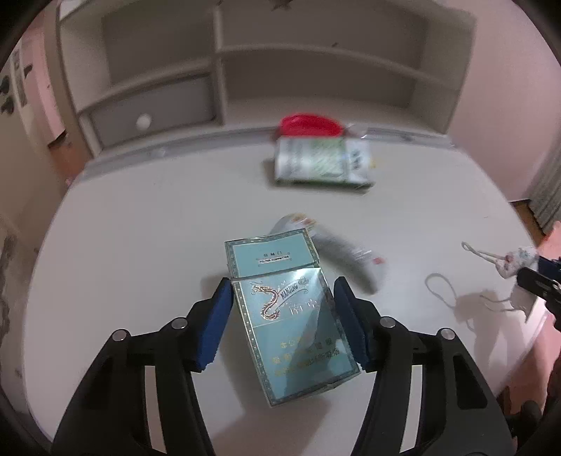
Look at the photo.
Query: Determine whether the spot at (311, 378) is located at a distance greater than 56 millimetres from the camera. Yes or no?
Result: yes
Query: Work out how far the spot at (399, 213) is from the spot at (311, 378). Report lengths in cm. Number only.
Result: 18.8
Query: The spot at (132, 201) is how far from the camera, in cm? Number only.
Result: 20.6
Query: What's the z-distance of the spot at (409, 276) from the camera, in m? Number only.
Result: 0.162
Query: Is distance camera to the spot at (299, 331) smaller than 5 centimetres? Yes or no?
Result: no
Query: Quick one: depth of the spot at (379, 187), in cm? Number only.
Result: 23.1
